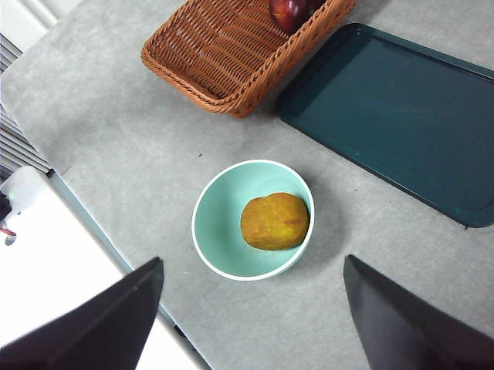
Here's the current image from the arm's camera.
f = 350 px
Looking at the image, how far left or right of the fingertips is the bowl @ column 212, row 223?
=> Measured left/right from the fingertips, the bowl sits 4.2 centimeters to the left.
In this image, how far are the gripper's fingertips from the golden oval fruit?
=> Measured at the fingertips, my distance to the golden oval fruit is 19.8 centimeters.
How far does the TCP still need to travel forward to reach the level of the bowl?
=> Looking down the gripper's axis, the fingertips are behind the bowl by 21.4 centimeters.
